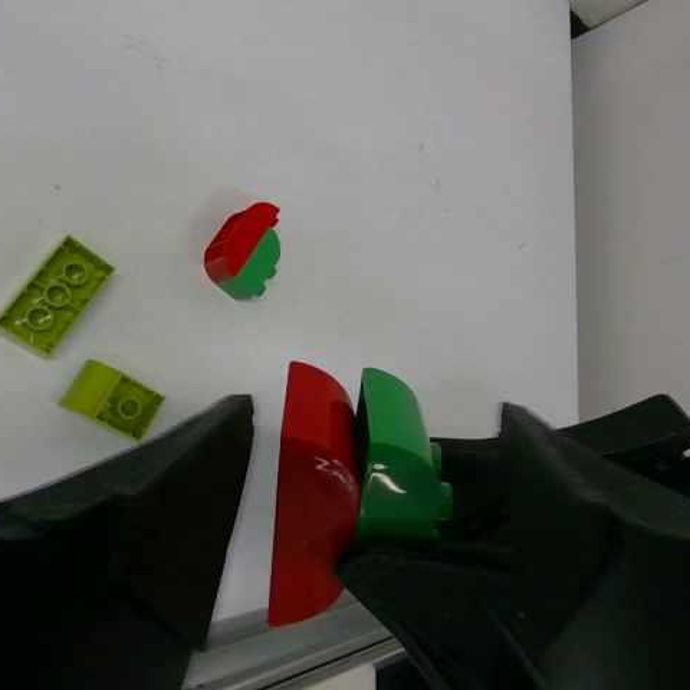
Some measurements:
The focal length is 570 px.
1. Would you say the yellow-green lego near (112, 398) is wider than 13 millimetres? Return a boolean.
True
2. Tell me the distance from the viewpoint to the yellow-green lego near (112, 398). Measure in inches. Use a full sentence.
The z-distance from the camera to the yellow-green lego near (112, 398) is 13.0 inches.
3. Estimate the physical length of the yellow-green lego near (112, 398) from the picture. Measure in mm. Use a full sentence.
The span of the yellow-green lego near (112, 398) along its longest direction is 49 millimetres.
